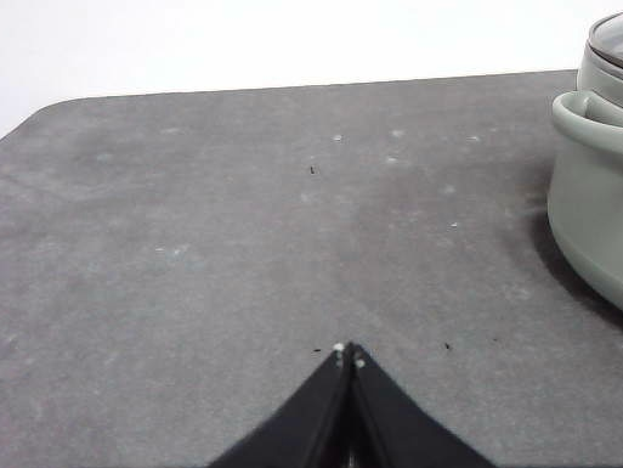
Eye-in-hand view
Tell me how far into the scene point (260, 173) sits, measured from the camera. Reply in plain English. It's about 53.0 cm away.
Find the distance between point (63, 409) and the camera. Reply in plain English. Close to 28.8 cm.
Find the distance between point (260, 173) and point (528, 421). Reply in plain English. That's roughly 34.5 cm.
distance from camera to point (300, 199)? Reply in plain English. I'd estimate 47.6 cm.
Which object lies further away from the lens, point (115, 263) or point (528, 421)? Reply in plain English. Point (115, 263), it's more distant.
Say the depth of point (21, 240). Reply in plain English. I'd say 44.4 cm.
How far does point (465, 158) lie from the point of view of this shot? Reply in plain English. Somewhere near 53.1 cm.
